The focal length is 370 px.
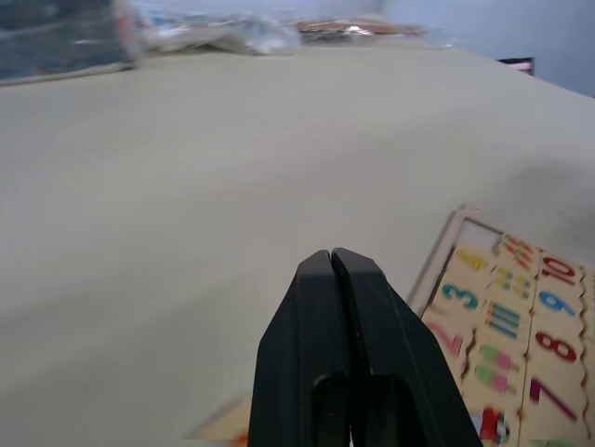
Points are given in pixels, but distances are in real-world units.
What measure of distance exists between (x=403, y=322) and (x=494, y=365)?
142mm

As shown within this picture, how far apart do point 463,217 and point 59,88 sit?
37.9 centimetres

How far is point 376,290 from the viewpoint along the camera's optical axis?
0.239 ft

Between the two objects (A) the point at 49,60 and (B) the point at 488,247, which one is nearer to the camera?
(B) the point at 488,247

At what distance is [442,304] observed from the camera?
20.1 centimetres

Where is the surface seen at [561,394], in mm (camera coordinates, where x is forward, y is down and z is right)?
(172, 82, 124)

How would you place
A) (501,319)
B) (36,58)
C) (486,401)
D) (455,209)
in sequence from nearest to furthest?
(486,401) < (501,319) < (455,209) < (36,58)

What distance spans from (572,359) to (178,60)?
0.466 metres

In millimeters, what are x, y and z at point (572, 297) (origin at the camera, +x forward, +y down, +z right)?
(222, 46, 167)

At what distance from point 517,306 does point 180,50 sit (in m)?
0.464

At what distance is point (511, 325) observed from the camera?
198 millimetres

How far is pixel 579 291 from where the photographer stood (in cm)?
22.8

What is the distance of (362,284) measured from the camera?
7.4 cm

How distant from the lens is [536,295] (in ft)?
0.715

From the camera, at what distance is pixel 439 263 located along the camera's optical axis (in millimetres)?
228

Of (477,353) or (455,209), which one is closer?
(477,353)

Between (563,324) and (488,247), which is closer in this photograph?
(563,324)

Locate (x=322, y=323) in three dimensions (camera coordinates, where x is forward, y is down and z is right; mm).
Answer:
(65, 18, 4)

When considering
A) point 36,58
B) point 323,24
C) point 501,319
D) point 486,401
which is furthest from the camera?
point 323,24

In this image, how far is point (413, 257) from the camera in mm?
232

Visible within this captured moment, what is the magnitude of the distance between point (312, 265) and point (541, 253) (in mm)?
234

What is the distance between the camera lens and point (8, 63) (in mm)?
337

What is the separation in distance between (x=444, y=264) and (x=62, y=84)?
1.244 ft
